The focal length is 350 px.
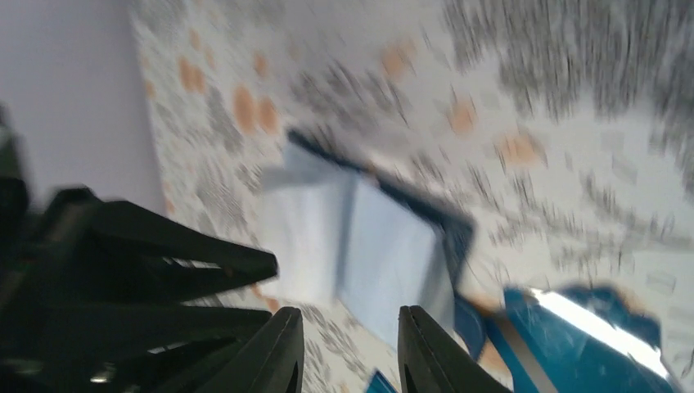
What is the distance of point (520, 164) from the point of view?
0.456 ft

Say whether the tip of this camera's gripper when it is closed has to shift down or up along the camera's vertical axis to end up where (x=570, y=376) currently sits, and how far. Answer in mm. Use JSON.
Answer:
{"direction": "down", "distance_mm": 39}

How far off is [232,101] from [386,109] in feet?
0.632

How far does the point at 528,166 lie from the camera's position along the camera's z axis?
0.137 metres

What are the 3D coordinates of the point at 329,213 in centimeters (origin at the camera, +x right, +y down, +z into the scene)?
(-1.2, 0.8, 21.9)

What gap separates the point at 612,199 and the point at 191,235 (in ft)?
0.544

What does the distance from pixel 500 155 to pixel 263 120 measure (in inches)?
7.90

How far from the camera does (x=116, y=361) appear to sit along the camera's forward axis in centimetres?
12.3

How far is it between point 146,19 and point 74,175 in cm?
29.1

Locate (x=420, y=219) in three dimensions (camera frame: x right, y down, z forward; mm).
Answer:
(35, 10, 172)

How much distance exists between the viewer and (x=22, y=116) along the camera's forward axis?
500 mm

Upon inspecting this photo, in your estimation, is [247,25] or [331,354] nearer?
[247,25]

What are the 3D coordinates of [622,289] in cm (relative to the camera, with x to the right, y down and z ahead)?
(9.6, 3.2, 12.2)

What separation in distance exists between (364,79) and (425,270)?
10.6cm

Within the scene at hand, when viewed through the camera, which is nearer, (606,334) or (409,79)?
(606,334)

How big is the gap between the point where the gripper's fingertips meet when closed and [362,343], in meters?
0.179

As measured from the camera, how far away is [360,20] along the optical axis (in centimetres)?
18.3

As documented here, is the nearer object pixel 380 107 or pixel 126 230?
pixel 126 230

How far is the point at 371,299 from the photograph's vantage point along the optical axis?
0.212 meters

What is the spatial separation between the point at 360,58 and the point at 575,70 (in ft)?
0.348

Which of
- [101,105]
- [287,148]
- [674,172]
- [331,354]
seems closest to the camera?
[674,172]

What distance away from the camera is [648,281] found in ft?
0.381

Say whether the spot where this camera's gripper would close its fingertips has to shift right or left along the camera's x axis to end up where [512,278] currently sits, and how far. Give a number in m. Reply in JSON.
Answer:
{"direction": "right", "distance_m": 0.070}

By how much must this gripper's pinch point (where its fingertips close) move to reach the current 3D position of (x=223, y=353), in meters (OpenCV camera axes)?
(-0.055, 0.032, 0.054)

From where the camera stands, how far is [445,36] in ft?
0.490

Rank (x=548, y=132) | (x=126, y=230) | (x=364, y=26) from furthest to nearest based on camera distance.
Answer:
(x=364, y=26) → (x=126, y=230) → (x=548, y=132)

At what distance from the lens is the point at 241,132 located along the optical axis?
32.6cm
